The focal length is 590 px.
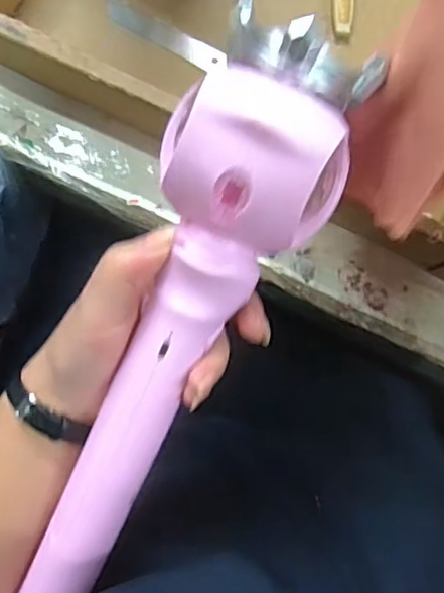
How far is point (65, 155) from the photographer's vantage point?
40.3 centimetres

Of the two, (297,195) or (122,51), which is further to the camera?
(122,51)

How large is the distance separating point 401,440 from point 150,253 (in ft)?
1.029

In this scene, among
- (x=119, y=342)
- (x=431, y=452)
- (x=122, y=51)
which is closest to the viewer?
(x=119, y=342)

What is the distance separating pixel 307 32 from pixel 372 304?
21.0 cm

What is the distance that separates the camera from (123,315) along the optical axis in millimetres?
286

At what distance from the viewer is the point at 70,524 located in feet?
1.030

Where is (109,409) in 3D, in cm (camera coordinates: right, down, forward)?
(-5.9, 5.9, 30.6)

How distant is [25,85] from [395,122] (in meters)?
0.261

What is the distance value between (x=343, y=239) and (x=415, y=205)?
108 millimetres

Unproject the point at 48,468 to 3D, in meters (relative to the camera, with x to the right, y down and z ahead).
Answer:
(-0.093, 0.092, 0.318)

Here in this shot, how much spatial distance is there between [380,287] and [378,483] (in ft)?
0.537

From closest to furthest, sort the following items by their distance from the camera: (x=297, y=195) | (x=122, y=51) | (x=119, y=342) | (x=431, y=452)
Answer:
(x=297, y=195)
(x=119, y=342)
(x=122, y=51)
(x=431, y=452)

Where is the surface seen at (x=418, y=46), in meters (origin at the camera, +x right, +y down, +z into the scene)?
(0.086, -0.110, 0.258)

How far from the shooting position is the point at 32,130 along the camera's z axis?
0.404 metres

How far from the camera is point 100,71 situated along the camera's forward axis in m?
0.351

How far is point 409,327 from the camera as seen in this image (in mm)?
406

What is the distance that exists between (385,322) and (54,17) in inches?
12.33

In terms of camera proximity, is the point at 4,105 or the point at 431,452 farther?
the point at 431,452

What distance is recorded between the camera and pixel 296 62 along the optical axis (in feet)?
0.806

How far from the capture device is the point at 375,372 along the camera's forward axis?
0.509m

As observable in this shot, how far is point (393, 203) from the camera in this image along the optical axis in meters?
0.305

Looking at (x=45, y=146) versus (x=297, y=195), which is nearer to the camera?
(x=297, y=195)
